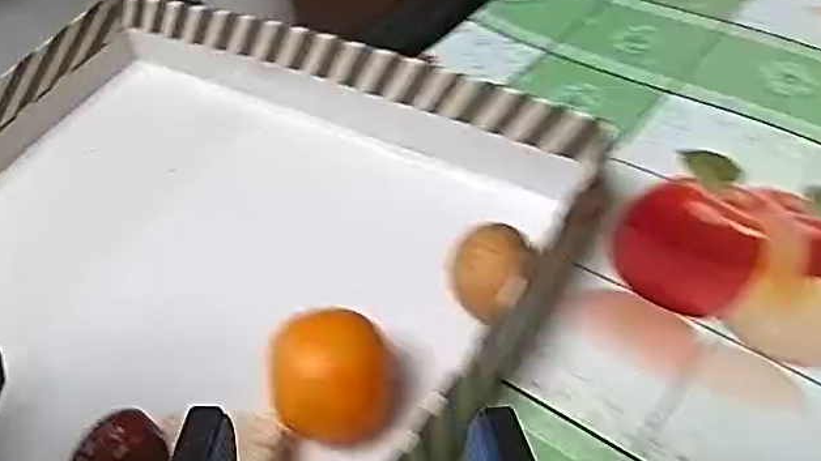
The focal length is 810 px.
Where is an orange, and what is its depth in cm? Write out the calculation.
Pixel: (334, 371)
Edges: (332, 308), (332, 443)
Apparent size = 443 − 308 = 135 px
Physical size ≈ 3.4 cm
Distance from the camera = focal length × physical size ÷ apparent size = 810 × 3.4 ÷ 135 = 20.4 cm
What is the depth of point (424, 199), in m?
0.27
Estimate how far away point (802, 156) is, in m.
0.25
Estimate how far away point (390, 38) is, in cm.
35.1
